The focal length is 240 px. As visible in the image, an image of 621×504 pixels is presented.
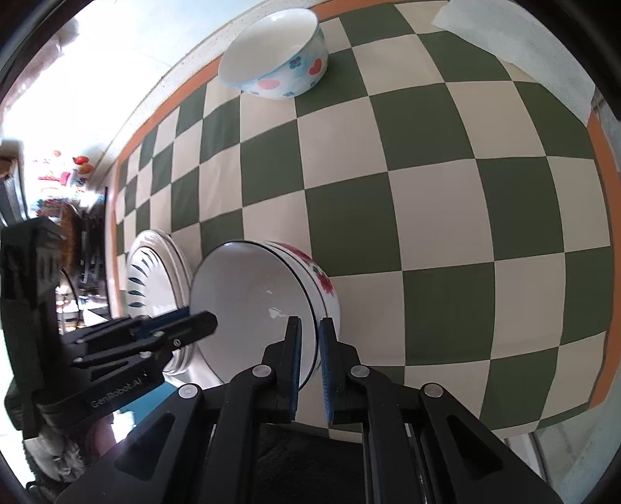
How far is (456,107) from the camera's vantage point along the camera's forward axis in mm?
141

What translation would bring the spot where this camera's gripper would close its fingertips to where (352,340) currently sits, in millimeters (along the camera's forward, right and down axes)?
(65, 36, 29)

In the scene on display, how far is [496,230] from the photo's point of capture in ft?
0.45

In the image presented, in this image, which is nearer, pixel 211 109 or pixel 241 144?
pixel 241 144

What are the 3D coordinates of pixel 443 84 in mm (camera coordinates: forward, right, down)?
(142, 119, -159)

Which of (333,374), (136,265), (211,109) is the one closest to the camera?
(333,374)

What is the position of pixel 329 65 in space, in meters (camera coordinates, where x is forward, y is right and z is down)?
(0.188, 0.021, -0.209)

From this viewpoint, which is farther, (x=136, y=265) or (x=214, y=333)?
(x=136, y=265)

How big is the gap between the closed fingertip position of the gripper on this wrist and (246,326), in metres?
0.06

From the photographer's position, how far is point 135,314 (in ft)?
1.03

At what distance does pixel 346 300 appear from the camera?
19.6cm

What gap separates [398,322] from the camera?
177mm

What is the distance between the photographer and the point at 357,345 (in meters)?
0.19

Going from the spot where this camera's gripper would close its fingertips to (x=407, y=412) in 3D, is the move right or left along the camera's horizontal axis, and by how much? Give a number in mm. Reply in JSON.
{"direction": "right", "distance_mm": 29}

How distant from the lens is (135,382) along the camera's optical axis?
82 mm

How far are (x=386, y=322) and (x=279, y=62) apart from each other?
0.952 feet

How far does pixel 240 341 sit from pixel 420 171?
188 mm

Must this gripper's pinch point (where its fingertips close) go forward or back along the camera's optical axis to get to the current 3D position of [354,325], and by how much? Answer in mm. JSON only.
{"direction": "forward", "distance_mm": 64}

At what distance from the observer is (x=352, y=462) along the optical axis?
0.18m

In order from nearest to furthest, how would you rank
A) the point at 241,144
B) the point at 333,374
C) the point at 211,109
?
the point at 333,374
the point at 241,144
the point at 211,109

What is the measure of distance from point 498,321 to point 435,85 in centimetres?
20.6

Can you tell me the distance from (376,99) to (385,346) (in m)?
0.21

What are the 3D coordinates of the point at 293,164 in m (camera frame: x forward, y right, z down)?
(0.213, -0.015, -0.094)

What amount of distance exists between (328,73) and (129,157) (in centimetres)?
50.0

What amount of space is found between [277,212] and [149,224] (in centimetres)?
27.7

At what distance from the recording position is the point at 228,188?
0.25m

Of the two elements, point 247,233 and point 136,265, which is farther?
point 136,265
